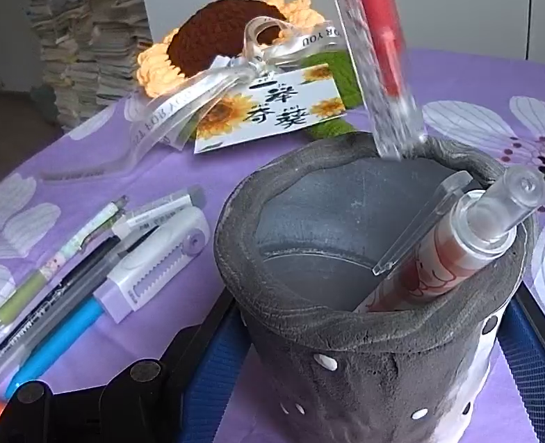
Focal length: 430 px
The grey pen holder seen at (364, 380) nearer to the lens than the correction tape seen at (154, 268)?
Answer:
Yes.
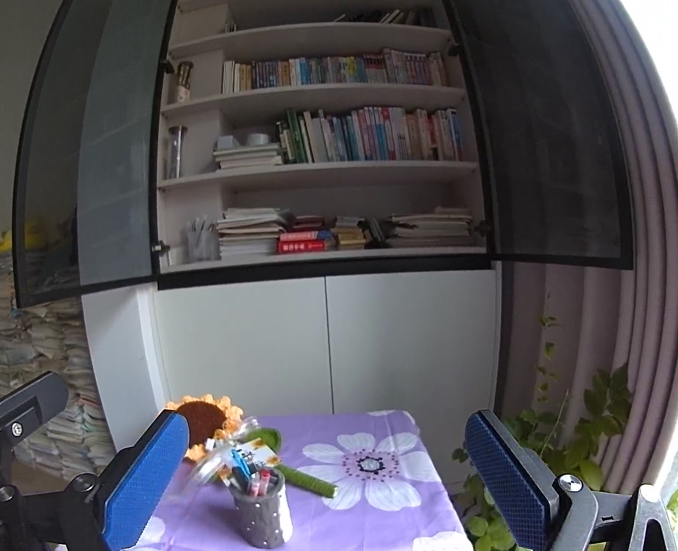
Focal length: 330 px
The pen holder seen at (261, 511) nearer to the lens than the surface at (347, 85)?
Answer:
Yes.
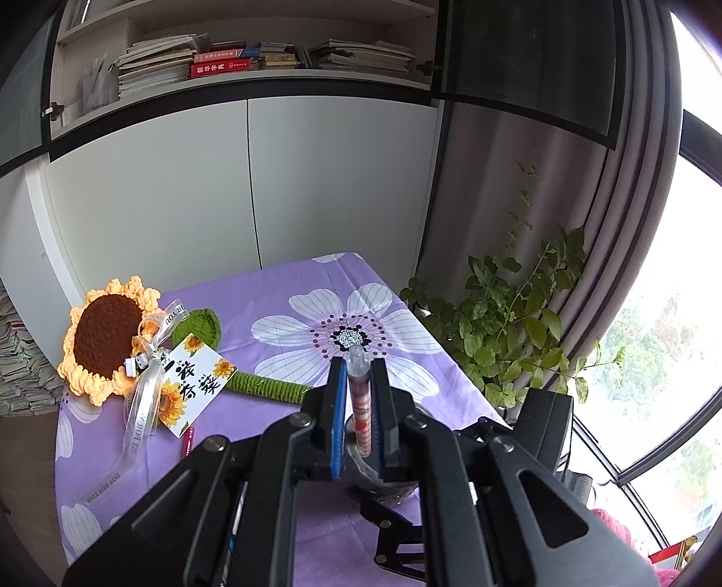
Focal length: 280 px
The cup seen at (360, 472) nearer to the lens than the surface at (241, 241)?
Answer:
Yes.
